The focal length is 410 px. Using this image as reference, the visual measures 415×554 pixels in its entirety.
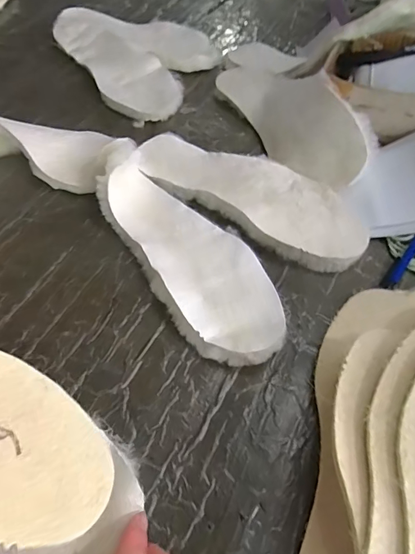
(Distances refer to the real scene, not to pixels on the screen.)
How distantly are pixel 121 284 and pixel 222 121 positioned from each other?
0.278 meters

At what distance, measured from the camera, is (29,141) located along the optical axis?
0.460m

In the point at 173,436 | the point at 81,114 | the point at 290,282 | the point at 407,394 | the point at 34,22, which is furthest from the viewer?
the point at 34,22

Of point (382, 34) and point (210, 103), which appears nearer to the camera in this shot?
point (382, 34)

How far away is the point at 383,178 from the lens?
1.408 ft

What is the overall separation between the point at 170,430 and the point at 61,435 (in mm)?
91

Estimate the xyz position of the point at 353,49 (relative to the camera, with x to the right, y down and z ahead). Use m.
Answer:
(0.173, -0.268, 0.482)

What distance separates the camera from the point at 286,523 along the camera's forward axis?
269mm

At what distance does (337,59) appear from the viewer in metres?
0.483

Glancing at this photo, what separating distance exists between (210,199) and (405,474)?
0.975ft

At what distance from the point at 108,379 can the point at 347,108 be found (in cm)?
35.2

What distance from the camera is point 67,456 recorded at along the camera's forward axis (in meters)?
0.235

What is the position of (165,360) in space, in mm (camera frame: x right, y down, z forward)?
(-35, 69, 341)

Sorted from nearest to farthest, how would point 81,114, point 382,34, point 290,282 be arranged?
point 290,282 < point 382,34 < point 81,114

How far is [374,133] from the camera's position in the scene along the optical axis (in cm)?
41.7

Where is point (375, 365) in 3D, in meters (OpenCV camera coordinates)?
(0.113, 0.060, 0.275)

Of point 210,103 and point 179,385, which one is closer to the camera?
point 179,385

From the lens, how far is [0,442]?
0.751ft

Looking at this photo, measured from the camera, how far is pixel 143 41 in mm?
607

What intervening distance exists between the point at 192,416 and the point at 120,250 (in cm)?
18.2

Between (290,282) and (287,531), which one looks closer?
(287,531)

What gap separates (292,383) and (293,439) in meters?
0.044

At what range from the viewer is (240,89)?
55.6 cm
